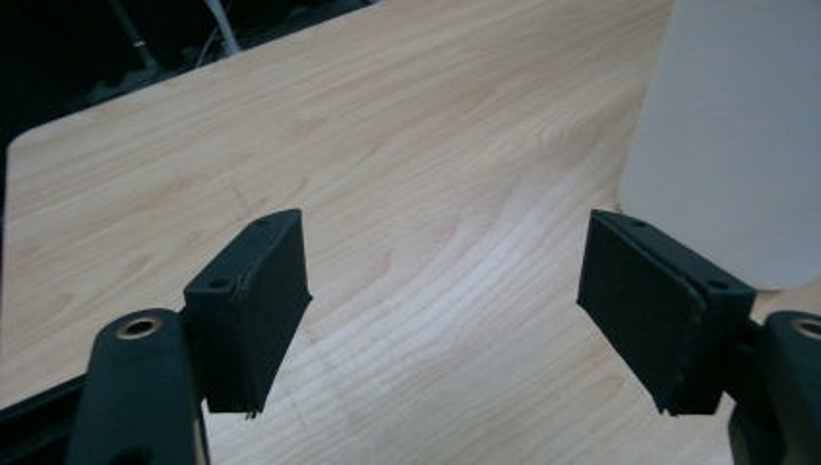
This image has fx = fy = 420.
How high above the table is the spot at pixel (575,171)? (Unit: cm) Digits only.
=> 0.0
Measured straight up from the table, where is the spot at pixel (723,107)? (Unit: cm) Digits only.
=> 9.0
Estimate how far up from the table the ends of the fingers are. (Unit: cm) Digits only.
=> 11.2
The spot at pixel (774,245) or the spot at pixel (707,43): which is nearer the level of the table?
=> spot at pixel (774,245)
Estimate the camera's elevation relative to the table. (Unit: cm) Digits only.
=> 20.4
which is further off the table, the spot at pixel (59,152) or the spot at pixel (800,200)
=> spot at pixel (800,200)
